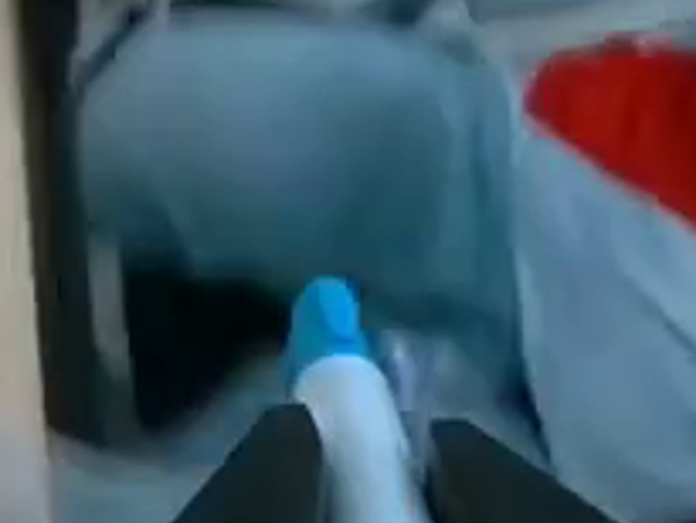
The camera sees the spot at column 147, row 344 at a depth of 29.0 in.
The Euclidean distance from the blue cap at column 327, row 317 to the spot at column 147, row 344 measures 24.9 in.
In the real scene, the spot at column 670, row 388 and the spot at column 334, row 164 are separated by 10.1 in, point to point.
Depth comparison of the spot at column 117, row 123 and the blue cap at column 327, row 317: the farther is the spot at column 117, row 123.
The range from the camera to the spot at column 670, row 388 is 27.3 in.
